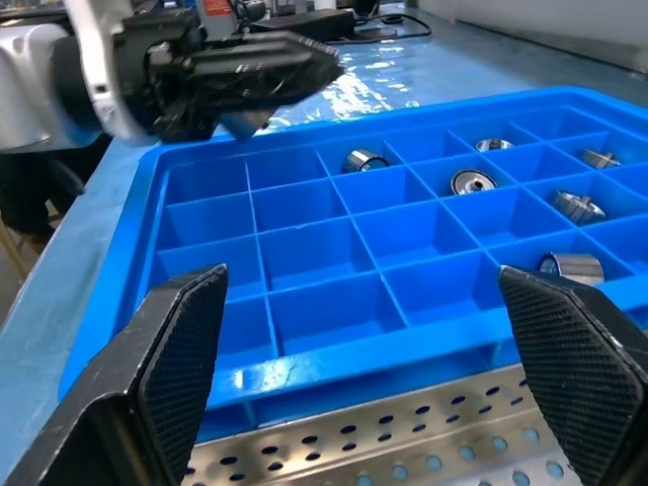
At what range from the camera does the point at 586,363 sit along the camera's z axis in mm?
69

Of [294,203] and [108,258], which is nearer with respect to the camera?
[108,258]

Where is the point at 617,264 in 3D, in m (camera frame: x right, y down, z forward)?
(0.141, 0.010, 0.186)

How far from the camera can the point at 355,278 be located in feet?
0.615

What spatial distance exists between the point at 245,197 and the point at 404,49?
65.7 cm

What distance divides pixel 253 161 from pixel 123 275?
5.54 inches

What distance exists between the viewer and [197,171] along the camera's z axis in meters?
0.285

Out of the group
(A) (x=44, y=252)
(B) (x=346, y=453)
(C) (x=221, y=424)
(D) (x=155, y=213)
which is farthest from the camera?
(A) (x=44, y=252)

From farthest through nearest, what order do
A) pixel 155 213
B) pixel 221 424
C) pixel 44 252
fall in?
pixel 44 252, pixel 155 213, pixel 221 424

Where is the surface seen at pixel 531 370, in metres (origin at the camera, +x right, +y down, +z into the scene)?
(0.047, 0.028, 0.088)

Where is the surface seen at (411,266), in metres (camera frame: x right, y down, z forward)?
(0.045, 0.011, 0.191)

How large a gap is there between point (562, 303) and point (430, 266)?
117 millimetres

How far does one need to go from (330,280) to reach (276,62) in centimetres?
10.3

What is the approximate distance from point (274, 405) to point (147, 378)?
8.2 cm

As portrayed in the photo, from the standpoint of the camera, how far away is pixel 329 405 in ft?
0.447

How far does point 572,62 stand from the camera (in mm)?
609

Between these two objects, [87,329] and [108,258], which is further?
[108,258]

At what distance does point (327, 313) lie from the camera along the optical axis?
0.193 meters

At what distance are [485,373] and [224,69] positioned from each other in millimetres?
169

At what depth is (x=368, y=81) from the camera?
0.600 metres

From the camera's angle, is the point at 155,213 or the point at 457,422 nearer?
the point at 457,422

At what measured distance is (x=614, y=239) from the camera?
0.212m

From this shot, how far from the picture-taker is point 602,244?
0.696 feet
